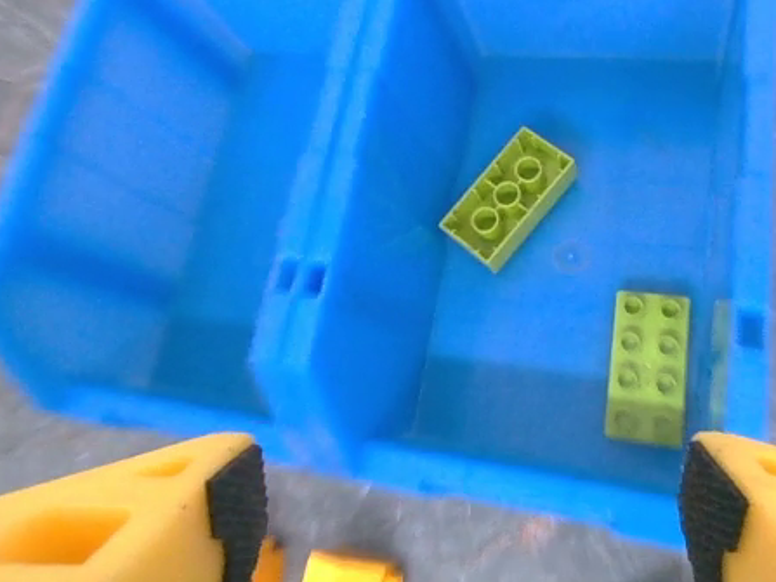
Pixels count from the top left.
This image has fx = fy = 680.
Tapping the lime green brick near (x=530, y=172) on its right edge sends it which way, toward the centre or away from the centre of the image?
toward the centre

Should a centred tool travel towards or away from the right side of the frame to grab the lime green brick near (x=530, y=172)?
towards

